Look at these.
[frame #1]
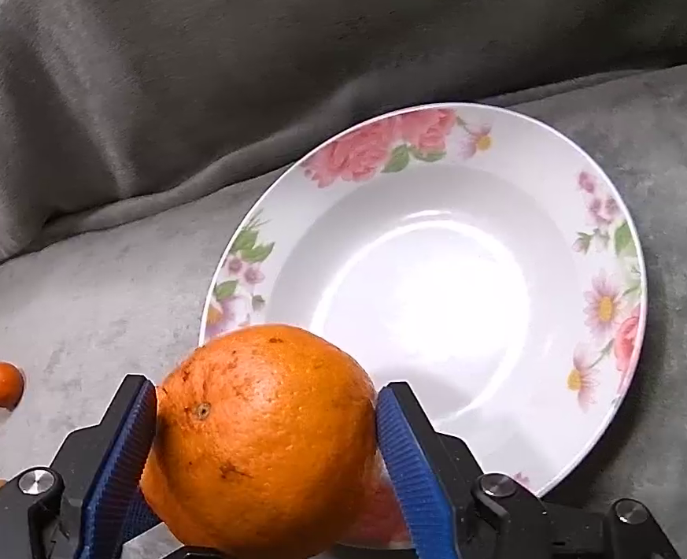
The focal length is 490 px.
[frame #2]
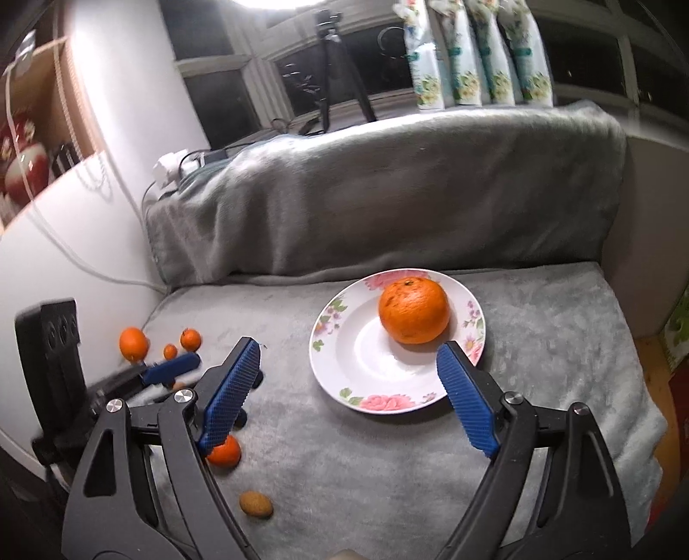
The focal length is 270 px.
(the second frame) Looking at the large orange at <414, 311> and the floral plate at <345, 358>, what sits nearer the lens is the large orange.
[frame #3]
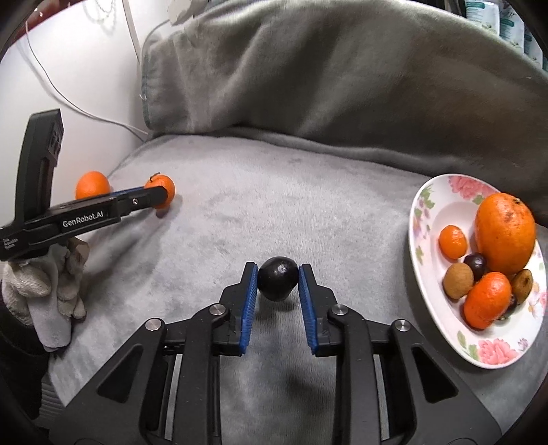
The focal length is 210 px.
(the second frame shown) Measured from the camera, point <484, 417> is 6.6 cm away.
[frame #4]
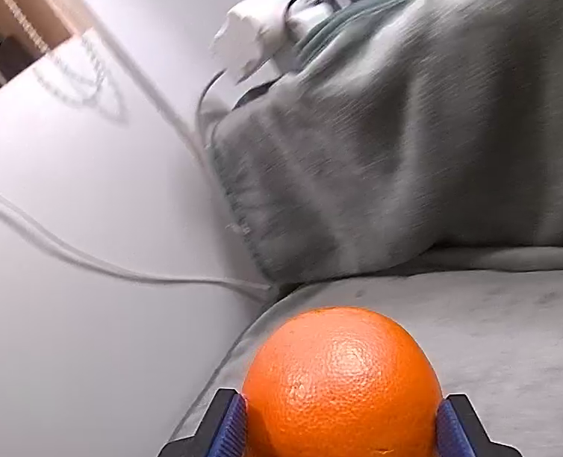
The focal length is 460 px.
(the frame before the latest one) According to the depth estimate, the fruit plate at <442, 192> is 14.5 cm from the camera.
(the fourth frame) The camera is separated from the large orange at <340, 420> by 10.7 cm.
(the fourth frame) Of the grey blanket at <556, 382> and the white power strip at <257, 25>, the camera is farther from the white power strip.
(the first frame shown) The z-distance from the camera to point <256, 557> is 10.8 cm.
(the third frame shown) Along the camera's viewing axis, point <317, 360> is 10.5 cm out.
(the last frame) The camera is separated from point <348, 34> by 29.2 cm.
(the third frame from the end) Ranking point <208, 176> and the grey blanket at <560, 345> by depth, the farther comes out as point <208, 176>.
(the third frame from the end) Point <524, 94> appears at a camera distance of 28.9 cm.
